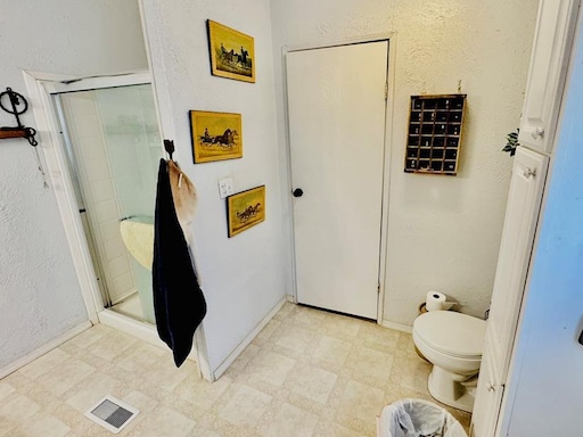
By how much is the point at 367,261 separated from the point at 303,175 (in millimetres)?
796

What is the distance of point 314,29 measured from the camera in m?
1.81

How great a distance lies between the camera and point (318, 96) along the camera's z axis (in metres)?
1.91

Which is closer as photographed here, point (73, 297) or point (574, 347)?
point (574, 347)

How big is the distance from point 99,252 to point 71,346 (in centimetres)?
67

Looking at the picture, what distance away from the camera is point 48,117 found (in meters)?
1.95

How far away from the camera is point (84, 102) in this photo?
7.02ft

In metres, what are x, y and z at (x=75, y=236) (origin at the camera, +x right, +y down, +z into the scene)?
(-1.50, 0.11, 2.20)

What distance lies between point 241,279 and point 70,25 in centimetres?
199

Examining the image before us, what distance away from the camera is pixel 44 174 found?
6.59 ft

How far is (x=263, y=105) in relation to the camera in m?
1.99

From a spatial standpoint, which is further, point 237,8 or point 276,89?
point 276,89

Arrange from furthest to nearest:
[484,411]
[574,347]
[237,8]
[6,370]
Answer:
[6,370] → [237,8] → [484,411] → [574,347]

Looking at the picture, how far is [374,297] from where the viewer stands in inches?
86.1

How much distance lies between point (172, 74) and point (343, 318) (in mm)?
2020

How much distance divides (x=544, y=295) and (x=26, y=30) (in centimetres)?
280

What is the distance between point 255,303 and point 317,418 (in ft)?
2.75

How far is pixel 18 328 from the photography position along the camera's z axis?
2.06m

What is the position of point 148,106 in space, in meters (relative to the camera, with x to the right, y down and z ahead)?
(-0.85, -0.68, 1.79)

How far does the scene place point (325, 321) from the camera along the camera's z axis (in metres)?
2.32

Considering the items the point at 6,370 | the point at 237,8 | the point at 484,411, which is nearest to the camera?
the point at 484,411

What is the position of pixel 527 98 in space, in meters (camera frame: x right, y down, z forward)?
(0.85, -0.43, 0.93)

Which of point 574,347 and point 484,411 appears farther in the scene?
point 484,411
